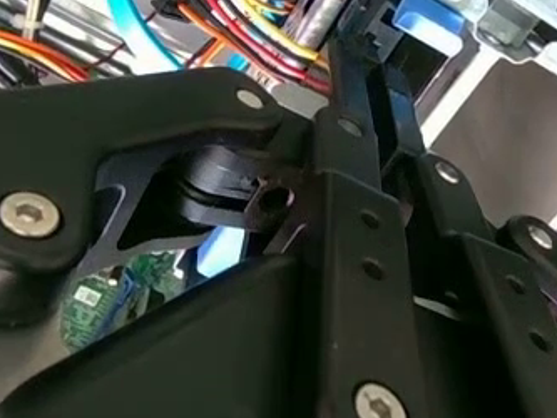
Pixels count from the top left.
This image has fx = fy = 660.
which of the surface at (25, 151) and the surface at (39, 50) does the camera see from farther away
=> surface at (39, 50)
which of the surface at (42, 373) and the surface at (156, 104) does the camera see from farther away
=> surface at (156, 104)
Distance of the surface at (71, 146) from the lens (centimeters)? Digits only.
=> 8.2
